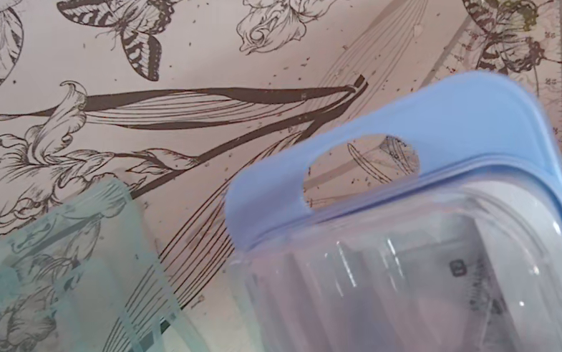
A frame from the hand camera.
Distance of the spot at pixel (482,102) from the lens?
11.1 centimetres
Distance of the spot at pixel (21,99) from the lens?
38.4 centimetres
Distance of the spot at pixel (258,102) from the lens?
34.1 centimetres
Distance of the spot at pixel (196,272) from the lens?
32.1 centimetres
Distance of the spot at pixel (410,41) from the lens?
32.7 centimetres
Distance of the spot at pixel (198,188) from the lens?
33.5 centimetres
